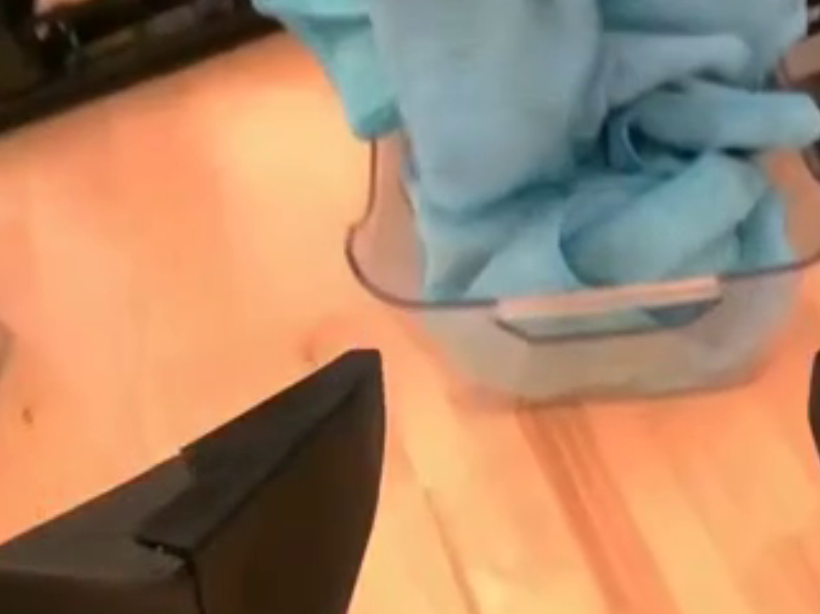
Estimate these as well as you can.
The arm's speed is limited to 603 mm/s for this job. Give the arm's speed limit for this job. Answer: 603 mm/s
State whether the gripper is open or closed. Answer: Open
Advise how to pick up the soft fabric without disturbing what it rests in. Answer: Pinch a raised fold of the fabric and lift it slowly straight up, keeping the fingers clear of the rim.
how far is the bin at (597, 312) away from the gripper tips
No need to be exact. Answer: 169 millimetres
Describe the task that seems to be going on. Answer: The gripper seems to be putting blue cloths into a clear plastic bin or taking them out.
